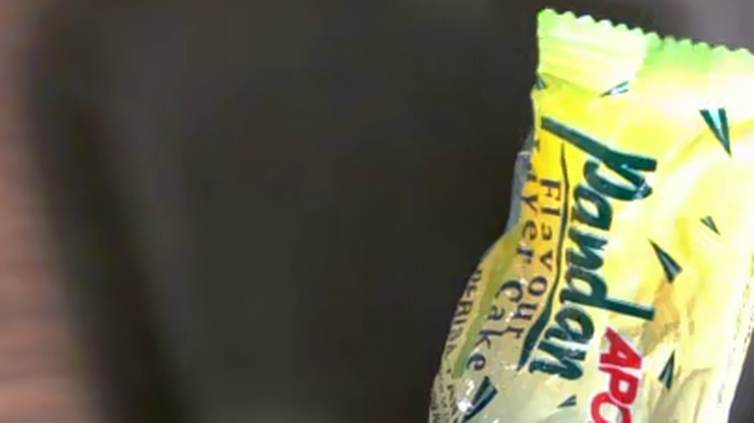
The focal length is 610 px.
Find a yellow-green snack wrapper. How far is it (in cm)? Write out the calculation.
Location: (585, 384)
Opposite edges: (472, 277), (743, 354)
Span in the image = sqrt((743 - 472)^2 + (354 - 277)^2) = 282 px
Physical span: about 5.0 cm
Distance = focal length * physical span / span in the image = 610 * 5.0 / 282 = 10.8 cm
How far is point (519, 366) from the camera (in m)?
0.10
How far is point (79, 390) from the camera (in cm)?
12.9
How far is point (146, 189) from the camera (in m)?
0.13
